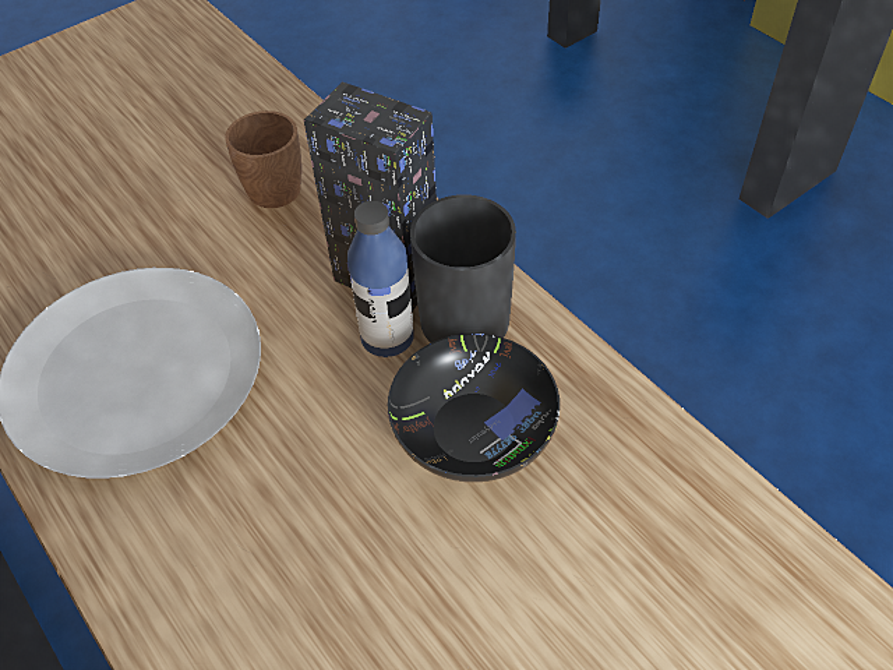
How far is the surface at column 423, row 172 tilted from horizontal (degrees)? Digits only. 90
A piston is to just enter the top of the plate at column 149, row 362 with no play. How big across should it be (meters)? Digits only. 0.254
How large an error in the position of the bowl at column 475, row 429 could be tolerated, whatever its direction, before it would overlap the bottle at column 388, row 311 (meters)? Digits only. 0.038
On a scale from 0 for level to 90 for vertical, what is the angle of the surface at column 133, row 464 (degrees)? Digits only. 23
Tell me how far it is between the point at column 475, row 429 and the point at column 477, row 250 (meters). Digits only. 0.187
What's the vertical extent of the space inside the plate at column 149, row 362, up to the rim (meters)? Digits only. 0.014
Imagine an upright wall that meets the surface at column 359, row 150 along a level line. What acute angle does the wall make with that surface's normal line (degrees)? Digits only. 90
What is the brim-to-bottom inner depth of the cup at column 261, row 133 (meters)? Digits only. 0.082
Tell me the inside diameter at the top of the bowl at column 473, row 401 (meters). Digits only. 0.153
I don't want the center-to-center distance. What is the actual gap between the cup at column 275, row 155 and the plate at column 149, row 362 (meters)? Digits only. 0.123
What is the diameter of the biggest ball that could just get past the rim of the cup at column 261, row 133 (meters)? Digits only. 0.072
